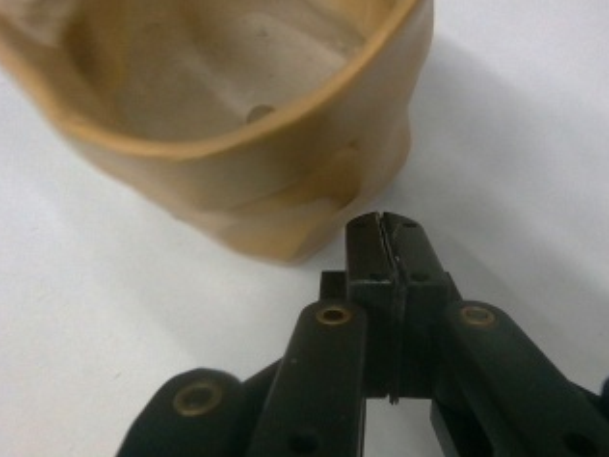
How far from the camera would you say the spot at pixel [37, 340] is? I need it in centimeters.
approximately 12.8 cm
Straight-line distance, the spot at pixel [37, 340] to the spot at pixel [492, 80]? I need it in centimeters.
approximately 16.0 cm
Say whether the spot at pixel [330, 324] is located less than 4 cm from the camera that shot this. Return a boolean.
false
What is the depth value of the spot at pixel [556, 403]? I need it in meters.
approximately 0.050 m
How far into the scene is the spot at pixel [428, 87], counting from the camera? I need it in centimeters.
approximately 13.3 cm
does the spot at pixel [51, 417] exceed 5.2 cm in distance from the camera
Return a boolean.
true
